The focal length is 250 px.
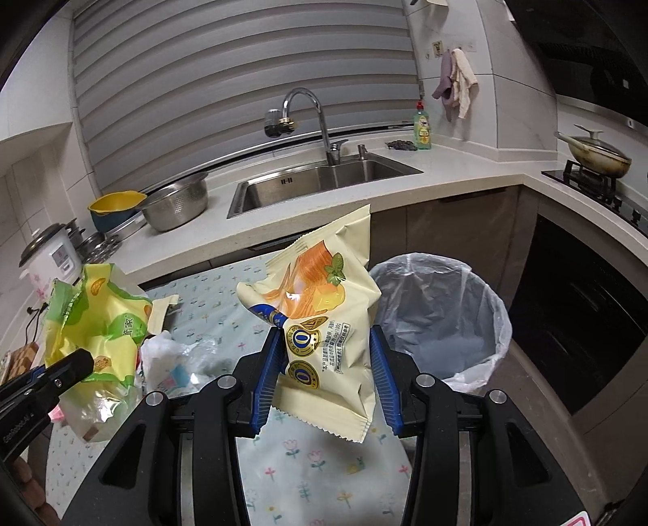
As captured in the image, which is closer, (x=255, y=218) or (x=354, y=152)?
(x=255, y=218)

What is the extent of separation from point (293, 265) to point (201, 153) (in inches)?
41.24

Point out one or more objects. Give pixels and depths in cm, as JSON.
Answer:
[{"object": "plastic-lined trash bin", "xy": [441, 319], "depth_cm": 47.1}, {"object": "cream snack wrapper", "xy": [324, 324], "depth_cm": 11.2}]

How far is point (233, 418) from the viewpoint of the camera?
6.4 cm

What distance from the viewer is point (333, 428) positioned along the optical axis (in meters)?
0.098

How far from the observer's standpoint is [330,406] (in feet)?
0.337

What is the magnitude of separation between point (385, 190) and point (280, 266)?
484 mm

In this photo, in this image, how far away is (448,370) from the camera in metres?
0.418

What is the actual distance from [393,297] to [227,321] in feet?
0.993

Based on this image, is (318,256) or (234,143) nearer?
(318,256)

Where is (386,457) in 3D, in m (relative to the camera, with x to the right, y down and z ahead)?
(0.060, 0.182, 0.191)

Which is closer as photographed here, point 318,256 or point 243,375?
point 243,375

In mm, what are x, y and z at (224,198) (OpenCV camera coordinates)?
(-349, -256, 794)

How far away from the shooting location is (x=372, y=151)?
100.2 cm

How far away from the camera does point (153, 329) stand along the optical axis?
1.205 feet

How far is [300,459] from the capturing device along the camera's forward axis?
0.204 meters

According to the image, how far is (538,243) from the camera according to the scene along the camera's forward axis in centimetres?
65.6

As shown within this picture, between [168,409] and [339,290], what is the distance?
100 mm
